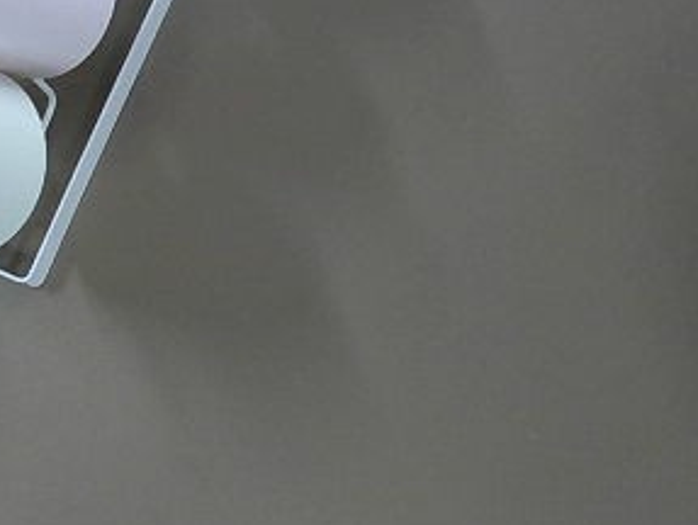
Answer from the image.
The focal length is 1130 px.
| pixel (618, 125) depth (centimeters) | 47.2 |
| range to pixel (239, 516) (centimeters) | 47.0 |
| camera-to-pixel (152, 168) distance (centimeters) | 50.8 |
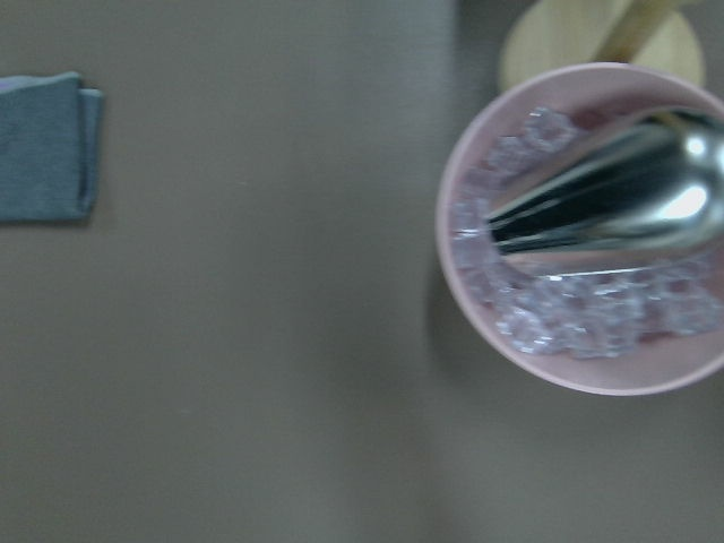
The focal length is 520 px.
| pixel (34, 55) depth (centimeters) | 46.3 |
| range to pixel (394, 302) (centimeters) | 41.5 |
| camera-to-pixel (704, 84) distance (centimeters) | 40.6 |
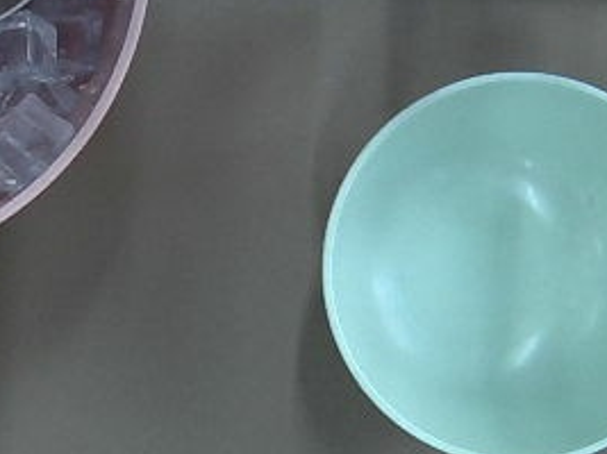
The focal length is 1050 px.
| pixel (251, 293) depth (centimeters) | 41.3 |
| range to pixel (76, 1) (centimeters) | 35.4 |
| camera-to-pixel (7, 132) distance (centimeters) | 34.1 |
